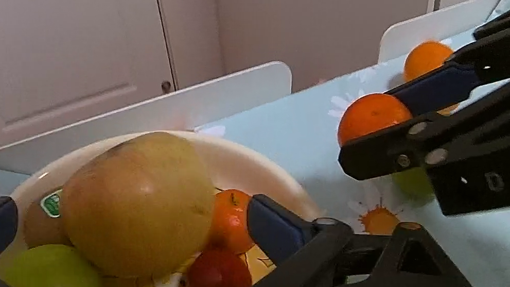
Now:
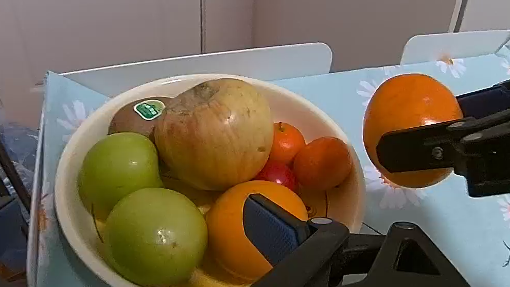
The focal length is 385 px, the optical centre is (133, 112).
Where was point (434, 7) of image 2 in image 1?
out of view
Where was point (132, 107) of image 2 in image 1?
[39, 203]
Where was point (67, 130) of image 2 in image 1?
out of view
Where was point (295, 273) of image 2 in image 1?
on the gripper
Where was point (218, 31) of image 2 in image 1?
[184, 37]
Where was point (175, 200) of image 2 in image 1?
out of view
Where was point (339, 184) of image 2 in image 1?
hidden
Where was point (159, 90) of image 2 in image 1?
[77, 165]
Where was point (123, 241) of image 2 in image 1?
out of view
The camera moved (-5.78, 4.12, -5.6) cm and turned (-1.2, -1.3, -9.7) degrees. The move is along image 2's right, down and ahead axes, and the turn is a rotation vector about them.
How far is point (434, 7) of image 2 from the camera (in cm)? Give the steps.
In image 1: out of view, so can't triangulate
Depth by eye ≈ 44.3 cm
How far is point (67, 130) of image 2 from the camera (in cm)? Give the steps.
In image 1: out of view, so can't triangulate
Depth by eye ≈ 28.4 cm
